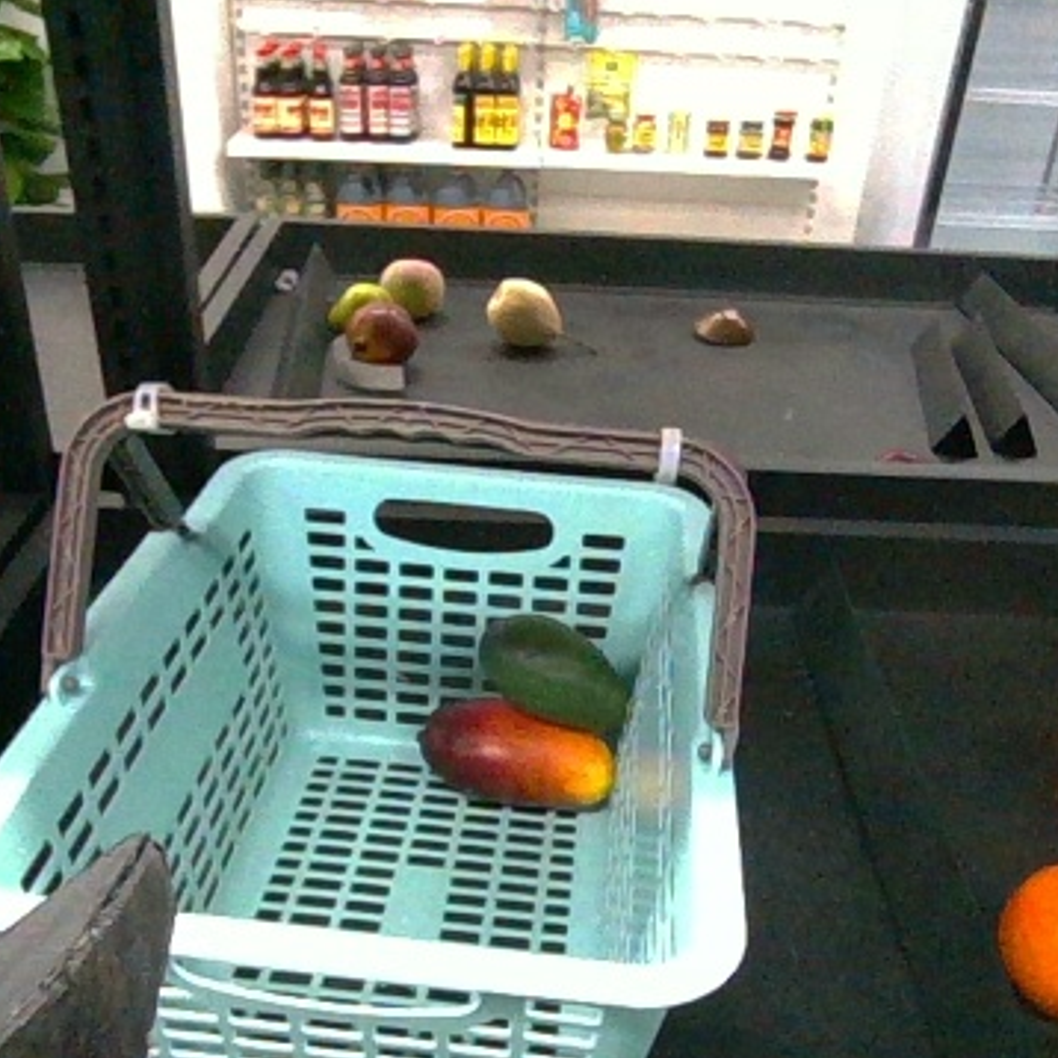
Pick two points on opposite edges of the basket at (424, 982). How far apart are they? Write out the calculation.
Actual size ≈ 28.8 cm
Edge pixels: (13, 743), (737, 831)
Size in the image = √((737 - 13)² + (831 - 743)²) = 729 px
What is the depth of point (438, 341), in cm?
144.0
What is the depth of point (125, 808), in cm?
53.2
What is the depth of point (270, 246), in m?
1.548
